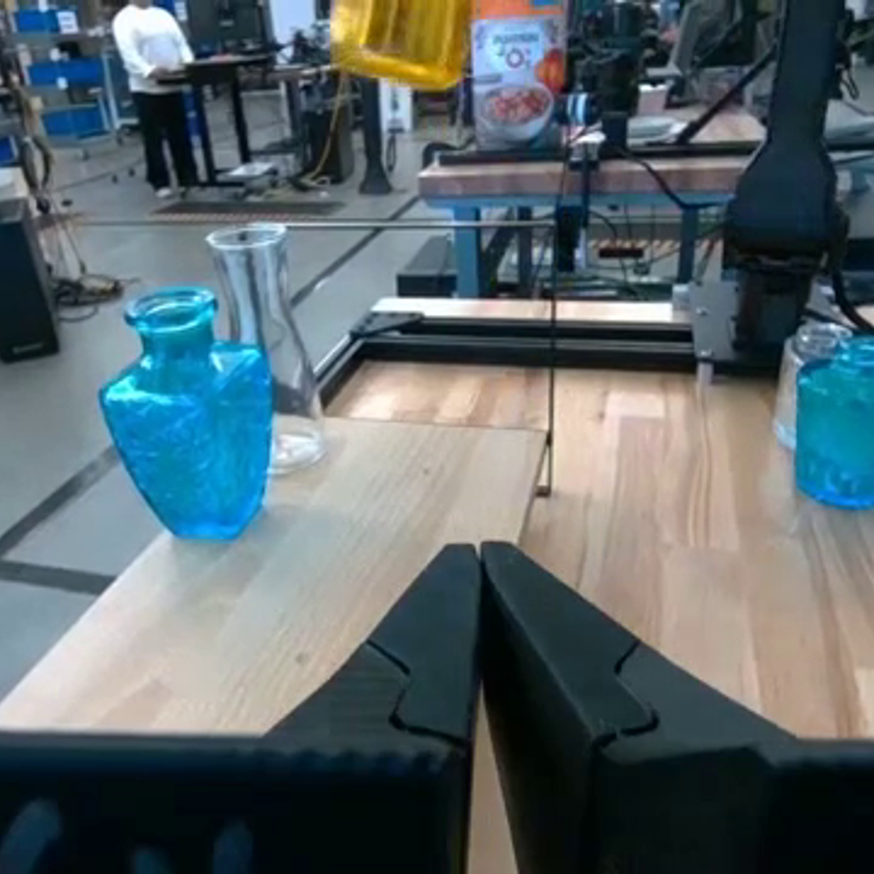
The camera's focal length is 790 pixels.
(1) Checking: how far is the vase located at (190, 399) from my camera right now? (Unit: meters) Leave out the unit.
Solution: 0.385
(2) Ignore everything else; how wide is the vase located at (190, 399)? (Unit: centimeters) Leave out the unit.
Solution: 8.7
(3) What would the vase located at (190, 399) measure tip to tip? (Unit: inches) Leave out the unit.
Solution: 5.1
